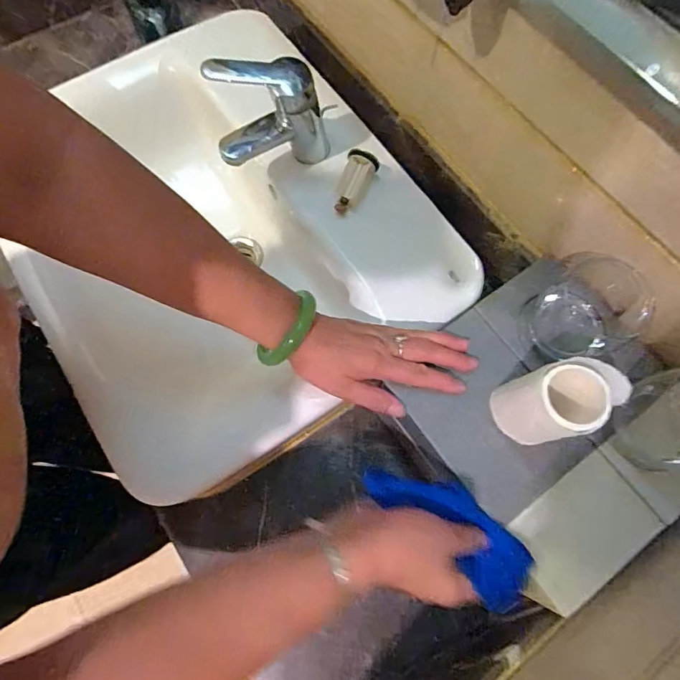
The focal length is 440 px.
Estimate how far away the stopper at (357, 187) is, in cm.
50.7
